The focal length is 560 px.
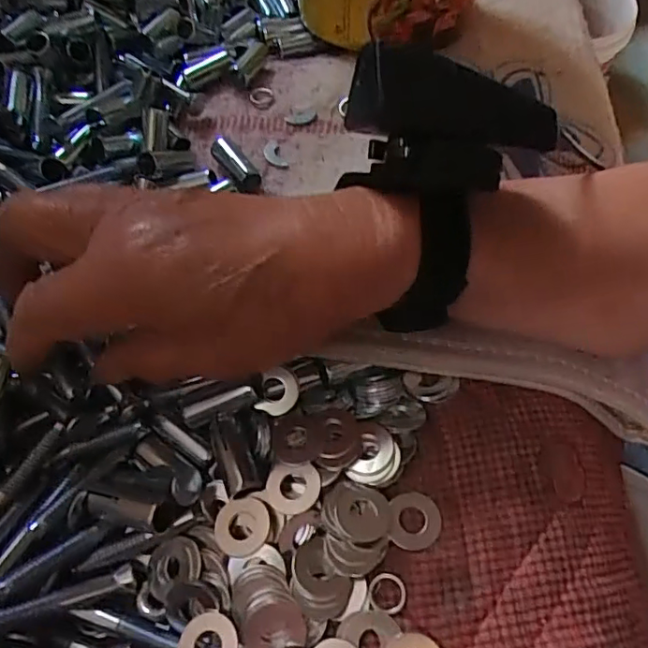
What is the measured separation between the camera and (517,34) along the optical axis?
0.369 meters

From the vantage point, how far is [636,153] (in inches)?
39.10

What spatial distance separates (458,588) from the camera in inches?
7.94

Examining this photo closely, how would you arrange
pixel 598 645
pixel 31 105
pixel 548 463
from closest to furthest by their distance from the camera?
1. pixel 598 645
2. pixel 548 463
3. pixel 31 105

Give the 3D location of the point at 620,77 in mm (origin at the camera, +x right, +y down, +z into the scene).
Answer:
(566, -471, 1063)

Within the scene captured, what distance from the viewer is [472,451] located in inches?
8.85

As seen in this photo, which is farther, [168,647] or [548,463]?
[548,463]

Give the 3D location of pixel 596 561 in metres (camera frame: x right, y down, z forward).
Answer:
(0.104, 0.090, 0.212)

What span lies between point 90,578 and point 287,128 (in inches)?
9.62

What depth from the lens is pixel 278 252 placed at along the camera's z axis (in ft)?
0.593

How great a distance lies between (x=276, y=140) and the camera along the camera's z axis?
1.034 ft

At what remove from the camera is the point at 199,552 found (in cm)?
21.0

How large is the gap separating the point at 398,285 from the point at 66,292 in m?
0.110

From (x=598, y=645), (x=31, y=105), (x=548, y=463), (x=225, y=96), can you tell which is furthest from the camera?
(x=225, y=96)

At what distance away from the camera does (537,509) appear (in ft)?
0.706

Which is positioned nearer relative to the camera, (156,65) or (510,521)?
(510,521)

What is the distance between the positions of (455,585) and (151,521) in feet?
0.372

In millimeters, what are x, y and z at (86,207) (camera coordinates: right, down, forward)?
(-84, -41, 196)

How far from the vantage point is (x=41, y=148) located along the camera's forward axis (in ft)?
0.952

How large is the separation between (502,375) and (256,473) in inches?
4.44

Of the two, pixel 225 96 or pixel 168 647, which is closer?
pixel 168 647

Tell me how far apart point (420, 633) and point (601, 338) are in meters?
0.144

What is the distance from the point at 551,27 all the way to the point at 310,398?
0.319 meters
